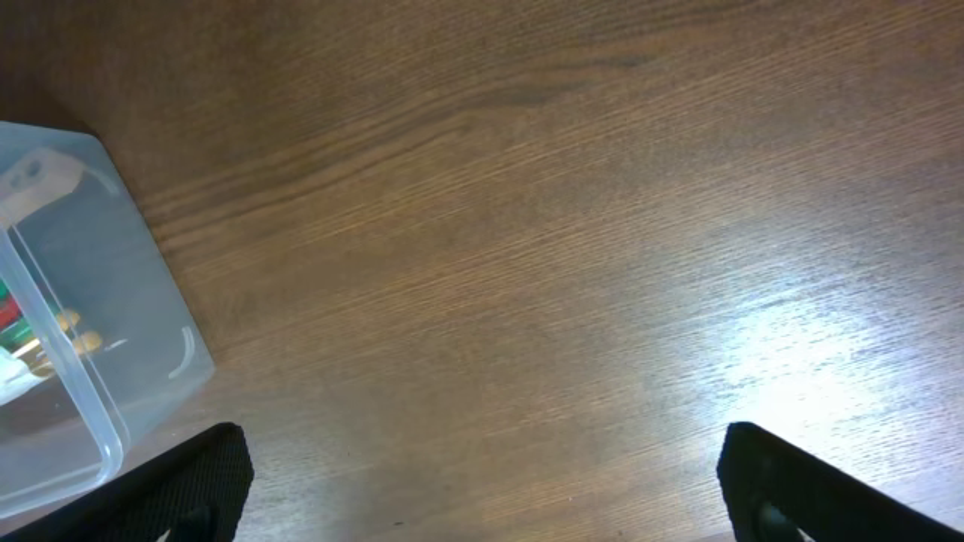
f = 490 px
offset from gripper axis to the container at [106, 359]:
18.1 cm to the left, 6.6 cm down
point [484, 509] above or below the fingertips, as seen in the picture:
below
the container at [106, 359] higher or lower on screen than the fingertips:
higher
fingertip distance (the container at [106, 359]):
22.8 cm
